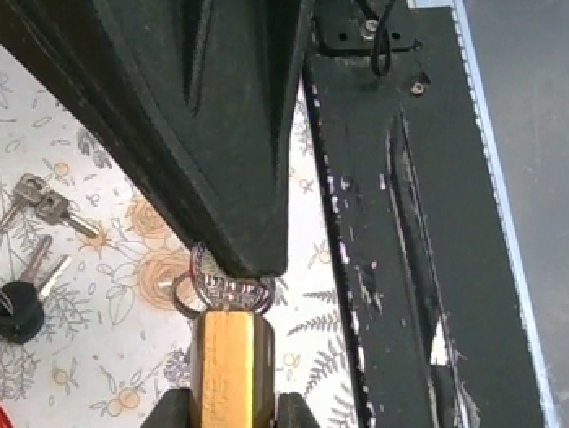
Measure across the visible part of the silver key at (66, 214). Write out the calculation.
Actual size ~ 4.0 cm
Opposite edges: (41, 202), (99, 231)
Apparent size = sqrt((99 - 41)**2 + (231 - 202)**2) = 65 px
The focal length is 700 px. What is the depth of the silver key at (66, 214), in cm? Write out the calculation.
Distance from the camera = focal length * actual size / apparent size = 700 * 4.0 / 65 = 43.1 cm
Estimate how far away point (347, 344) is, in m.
0.454
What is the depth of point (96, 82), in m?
0.124
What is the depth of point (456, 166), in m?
0.488
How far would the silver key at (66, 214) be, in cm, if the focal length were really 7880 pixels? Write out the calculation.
Distance from the camera = focal length * actual size / apparent size = 7880 * 4.0 / 65 = 484.9 cm
